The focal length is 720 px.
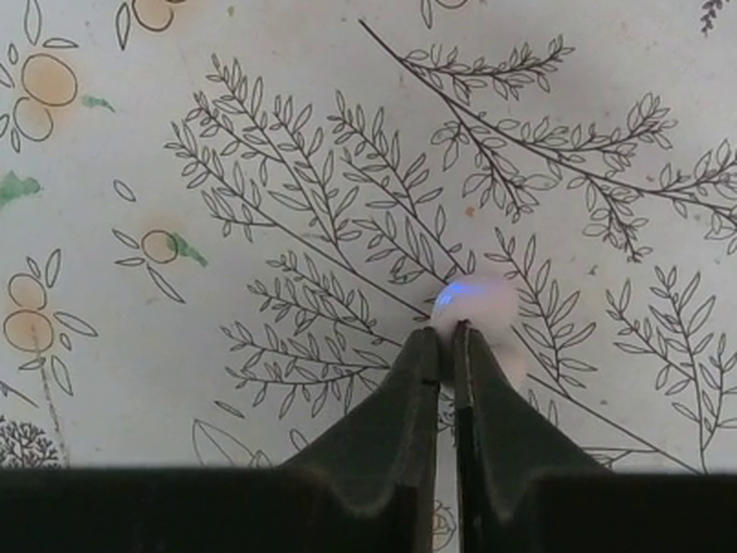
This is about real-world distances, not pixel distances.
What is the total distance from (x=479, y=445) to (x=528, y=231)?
77 mm

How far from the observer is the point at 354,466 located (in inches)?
3.16

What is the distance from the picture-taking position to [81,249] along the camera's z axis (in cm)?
17.6

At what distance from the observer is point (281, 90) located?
0.156 m

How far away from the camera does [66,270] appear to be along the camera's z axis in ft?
0.584

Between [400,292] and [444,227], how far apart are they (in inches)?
0.71

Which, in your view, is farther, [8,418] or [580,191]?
[8,418]

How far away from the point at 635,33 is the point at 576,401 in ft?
0.269

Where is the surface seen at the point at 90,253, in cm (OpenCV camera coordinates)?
(-6.4, -0.5, 17.6)

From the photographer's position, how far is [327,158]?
0.158 meters

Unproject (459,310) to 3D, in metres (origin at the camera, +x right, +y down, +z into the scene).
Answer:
(0.020, 0.007, 0.158)

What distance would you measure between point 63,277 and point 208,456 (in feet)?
0.182

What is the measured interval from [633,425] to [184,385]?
107 millimetres

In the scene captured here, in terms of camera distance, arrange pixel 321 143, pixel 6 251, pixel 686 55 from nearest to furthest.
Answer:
pixel 686 55, pixel 321 143, pixel 6 251

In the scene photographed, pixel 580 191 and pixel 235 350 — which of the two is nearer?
pixel 580 191

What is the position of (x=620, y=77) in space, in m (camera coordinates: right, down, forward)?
(0.051, -0.041, 0.141)

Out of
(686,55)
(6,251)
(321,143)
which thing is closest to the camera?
(686,55)

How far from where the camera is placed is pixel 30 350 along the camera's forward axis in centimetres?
18.7

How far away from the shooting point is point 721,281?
5.84 inches

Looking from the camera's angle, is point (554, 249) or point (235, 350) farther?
point (235, 350)

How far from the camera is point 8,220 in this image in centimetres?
17.7

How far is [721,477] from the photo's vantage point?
0.033m

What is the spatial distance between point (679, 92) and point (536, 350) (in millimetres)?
64
